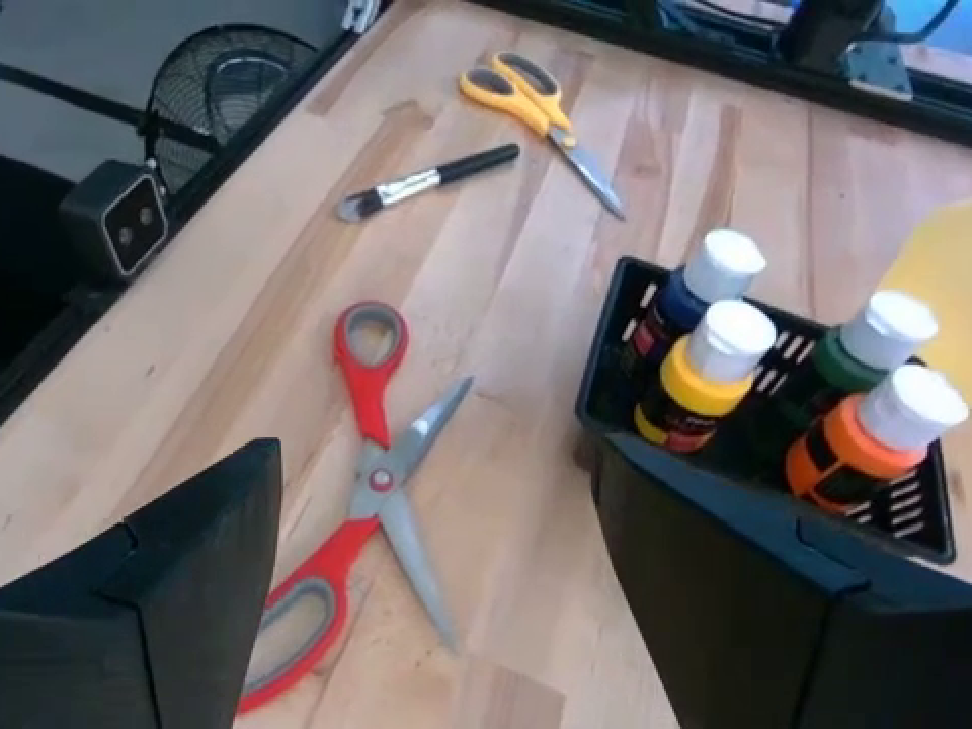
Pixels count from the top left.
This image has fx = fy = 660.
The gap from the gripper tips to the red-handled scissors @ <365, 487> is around 194 millimetres.
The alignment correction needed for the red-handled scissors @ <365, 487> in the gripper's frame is 22 millimetres left and 102 millimetres down.
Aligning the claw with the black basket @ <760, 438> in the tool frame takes 170 millimetres right and 92 millimetres down.
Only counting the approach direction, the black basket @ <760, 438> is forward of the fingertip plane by 192 millimetres.
